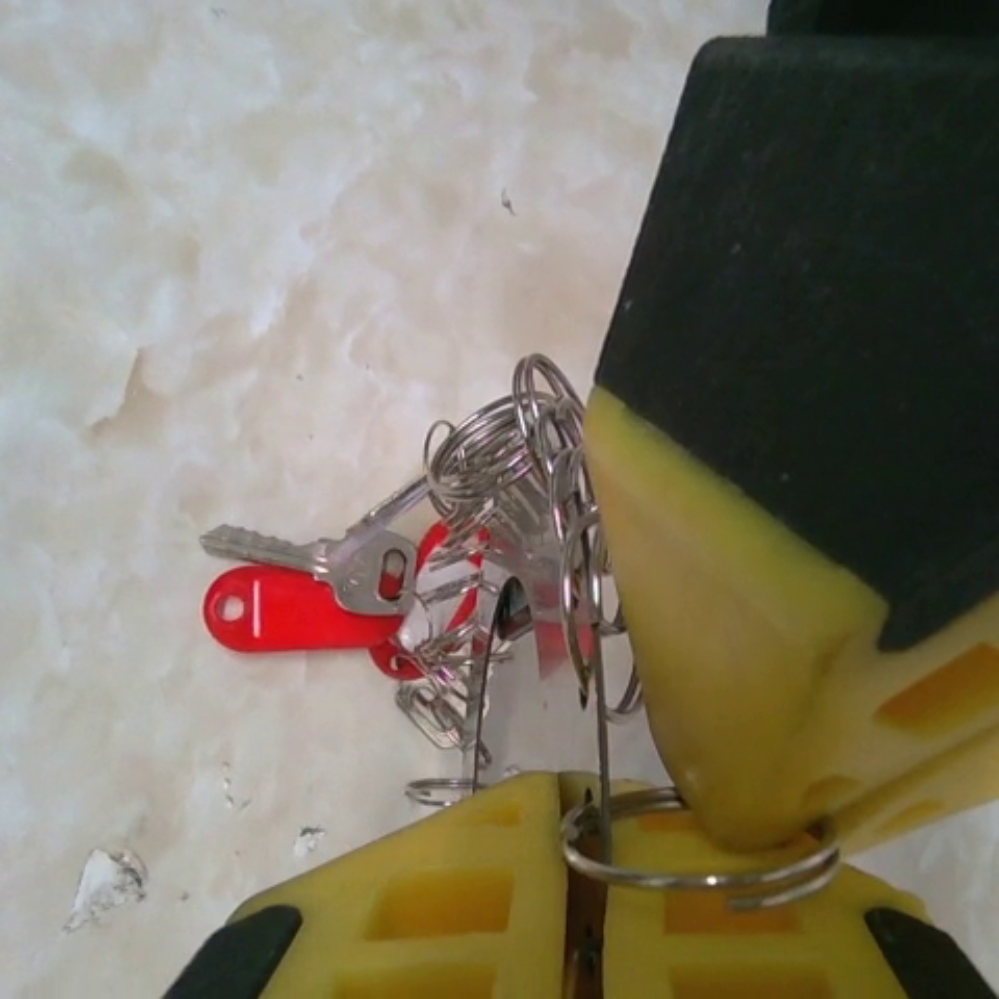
**Question:** Of left or right, which half of the picture contains the silver key at pixel (313, 556)?
**Answer:** Left.

**Question:** If you cut the photo in half but wanted to keep the red tag at pixel (292, 617), which half would you keep, right or left?
**Answer:** Left.

**Question:** If this photo were cropped to just its right half, would most of the red tag at pixel (292, 617) survive the crop?
**Answer:** No.

**Question:** Suppose a toy car drives from the silver key at pixel (313, 556) straight to the photo's right side. Does it have to cross the middle of the photo?
**Answer:** Yes.

